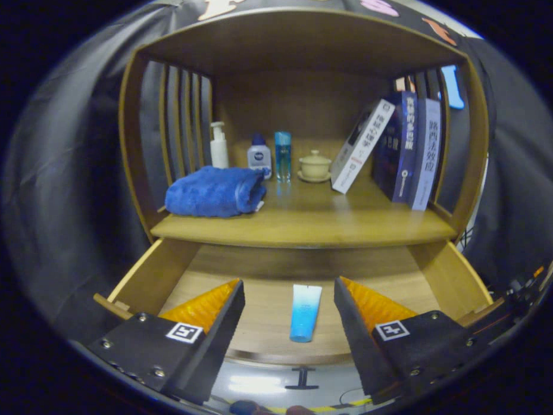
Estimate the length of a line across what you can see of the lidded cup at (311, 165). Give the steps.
True size ≈ 7.2 cm
Opposite edges: (300, 165), (329, 167)
Size in pixels = √((329 − 300)² + (167 − 165)²) = 29 px
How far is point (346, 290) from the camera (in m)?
0.122
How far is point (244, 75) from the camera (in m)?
0.420
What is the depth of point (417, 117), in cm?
27.7
